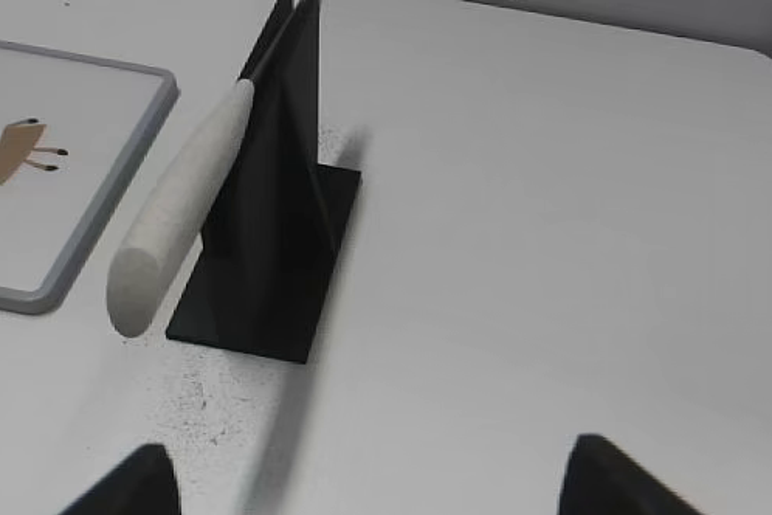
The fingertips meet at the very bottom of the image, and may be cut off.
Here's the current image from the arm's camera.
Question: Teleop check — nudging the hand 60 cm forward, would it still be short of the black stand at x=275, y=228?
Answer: no

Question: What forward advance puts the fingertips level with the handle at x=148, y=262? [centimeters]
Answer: That'd be 14.9 cm.

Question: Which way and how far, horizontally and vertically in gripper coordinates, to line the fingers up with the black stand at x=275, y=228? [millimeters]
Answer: To center the black stand at x=275, y=228 on the tool axis, the gripper moves 48 mm to the left and 40 mm down.

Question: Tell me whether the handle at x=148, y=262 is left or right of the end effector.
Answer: It's left for the handle at x=148, y=262.

